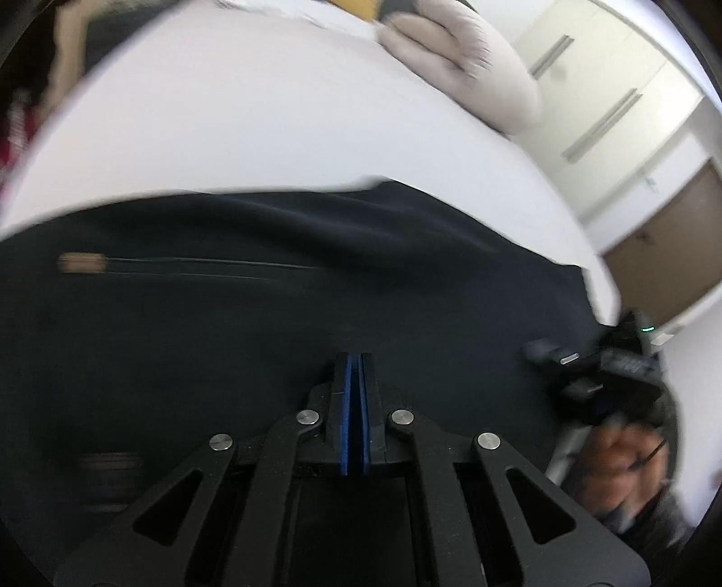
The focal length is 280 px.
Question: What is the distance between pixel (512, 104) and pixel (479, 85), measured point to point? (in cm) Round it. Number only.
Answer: 16

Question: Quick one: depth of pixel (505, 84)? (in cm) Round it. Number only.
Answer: 70

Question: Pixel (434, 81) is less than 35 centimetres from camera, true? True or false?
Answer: false

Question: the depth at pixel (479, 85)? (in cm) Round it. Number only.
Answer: 74

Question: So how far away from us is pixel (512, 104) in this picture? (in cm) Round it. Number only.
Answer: 77

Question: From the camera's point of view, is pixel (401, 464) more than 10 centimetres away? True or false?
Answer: false

